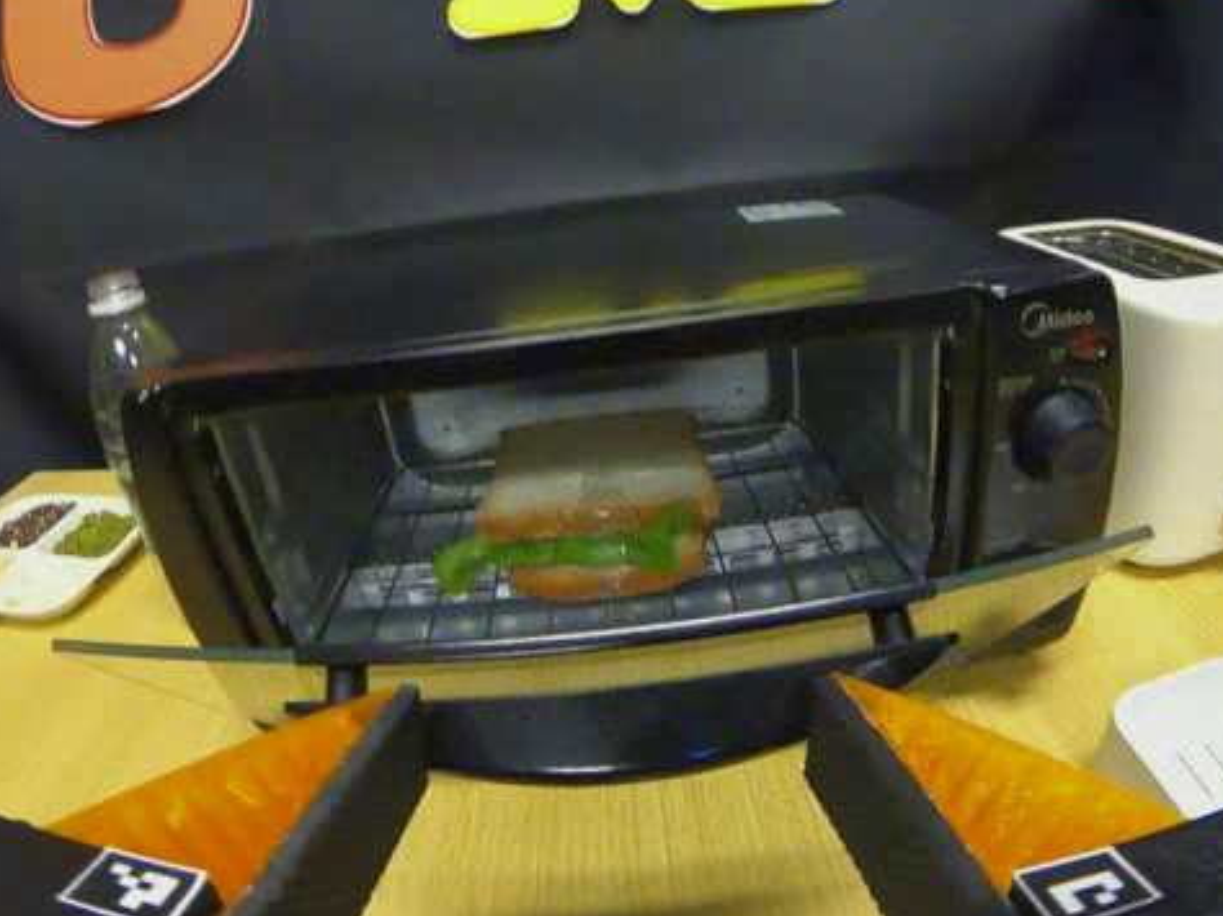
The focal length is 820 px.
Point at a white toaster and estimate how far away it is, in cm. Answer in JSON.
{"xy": [1219, 310], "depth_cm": 28.0}
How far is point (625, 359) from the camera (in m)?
0.224
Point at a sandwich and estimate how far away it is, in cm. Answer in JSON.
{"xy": [599, 512], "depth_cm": 31.6}
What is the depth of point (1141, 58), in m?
0.623
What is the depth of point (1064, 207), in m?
0.665
